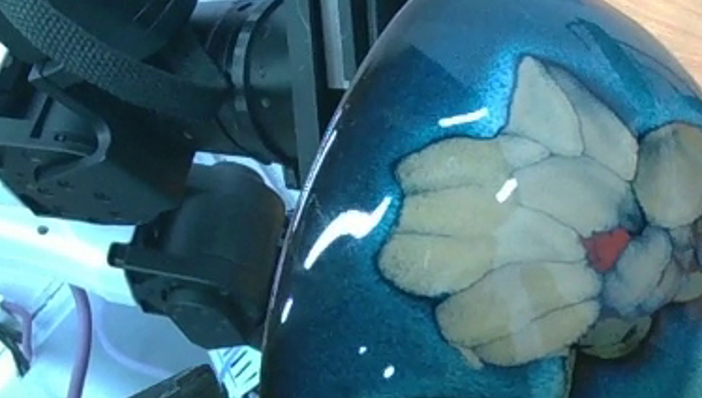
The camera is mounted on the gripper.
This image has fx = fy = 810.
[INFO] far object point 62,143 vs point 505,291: point 62,143
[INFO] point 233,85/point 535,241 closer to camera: point 535,241
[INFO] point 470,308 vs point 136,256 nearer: point 470,308
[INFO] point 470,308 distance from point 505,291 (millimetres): 6
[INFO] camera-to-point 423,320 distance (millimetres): 115
